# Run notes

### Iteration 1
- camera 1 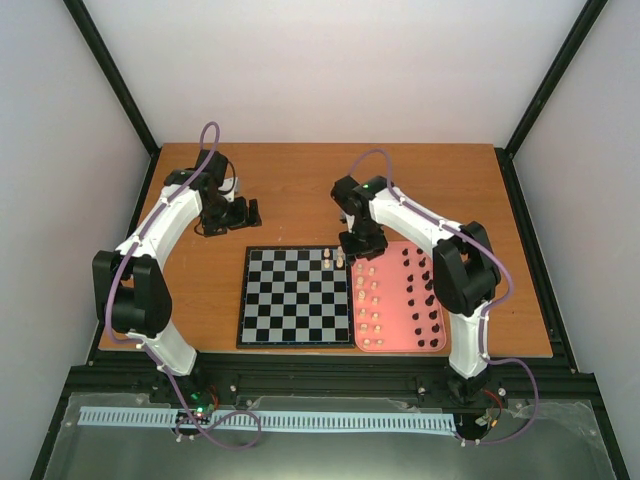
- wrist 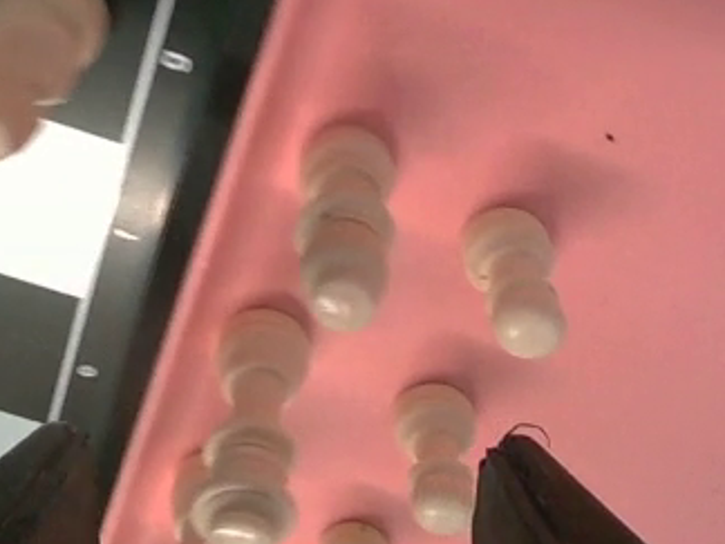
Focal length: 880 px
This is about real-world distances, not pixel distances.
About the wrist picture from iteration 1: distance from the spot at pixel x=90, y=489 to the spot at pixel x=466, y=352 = 3.7 inches

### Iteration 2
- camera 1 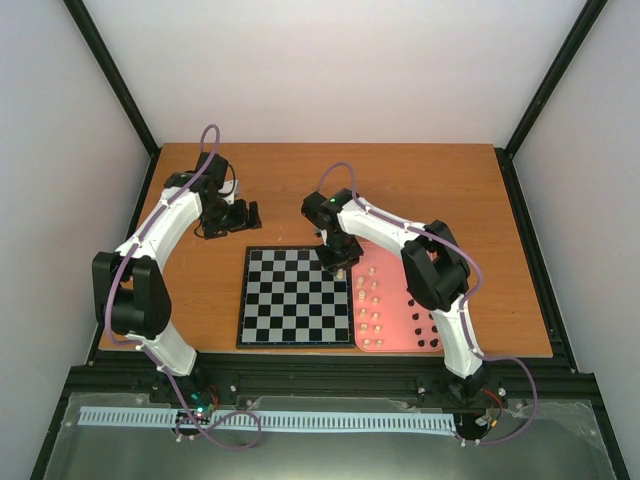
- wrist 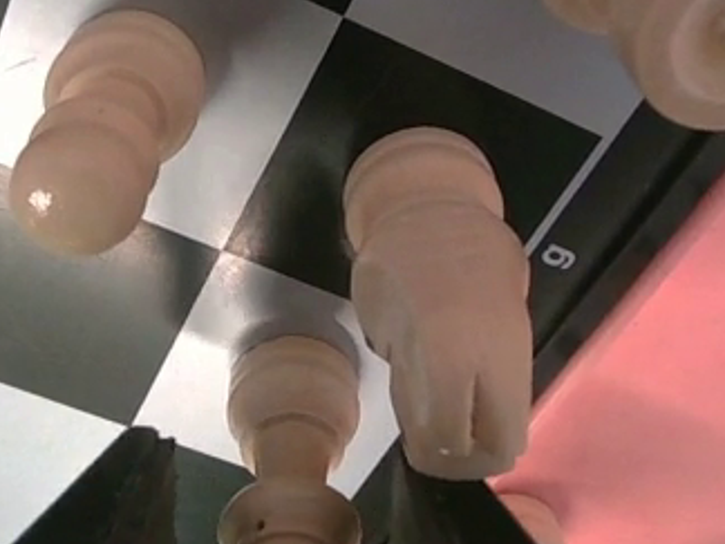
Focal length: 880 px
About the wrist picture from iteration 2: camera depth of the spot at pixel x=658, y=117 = 3.8 inches
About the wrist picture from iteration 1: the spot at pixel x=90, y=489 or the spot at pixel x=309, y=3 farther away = the spot at pixel x=309, y=3
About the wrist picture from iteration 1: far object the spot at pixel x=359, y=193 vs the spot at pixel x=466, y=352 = the spot at pixel x=466, y=352
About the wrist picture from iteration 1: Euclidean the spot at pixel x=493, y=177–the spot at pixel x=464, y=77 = 0.8 inches
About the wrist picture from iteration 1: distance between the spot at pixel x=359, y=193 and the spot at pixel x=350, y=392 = 2.4 inches
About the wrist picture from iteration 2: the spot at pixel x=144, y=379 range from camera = 4.5 inches
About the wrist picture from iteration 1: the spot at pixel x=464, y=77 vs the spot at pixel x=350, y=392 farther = the spot at pixel x=350, y=392
